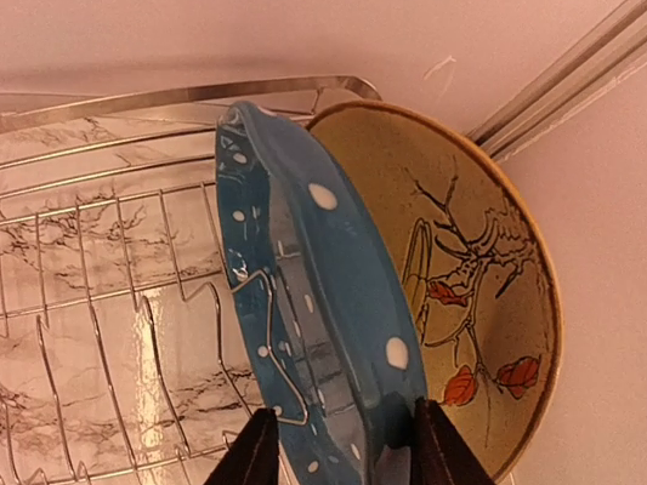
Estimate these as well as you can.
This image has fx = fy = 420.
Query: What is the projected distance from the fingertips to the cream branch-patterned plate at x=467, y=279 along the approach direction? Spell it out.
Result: seven centimetres
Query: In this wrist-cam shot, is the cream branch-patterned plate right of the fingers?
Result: yes
